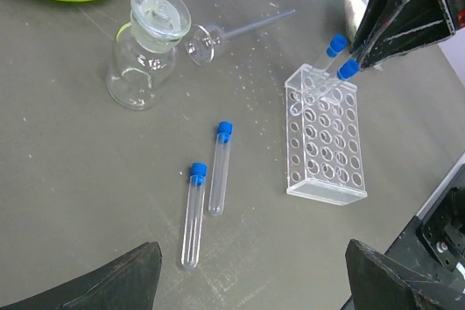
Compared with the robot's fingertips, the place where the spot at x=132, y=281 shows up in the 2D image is lower.
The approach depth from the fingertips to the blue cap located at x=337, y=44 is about 22.1 centimetres.
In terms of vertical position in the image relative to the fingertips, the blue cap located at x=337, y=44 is further up.
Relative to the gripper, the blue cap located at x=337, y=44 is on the right.
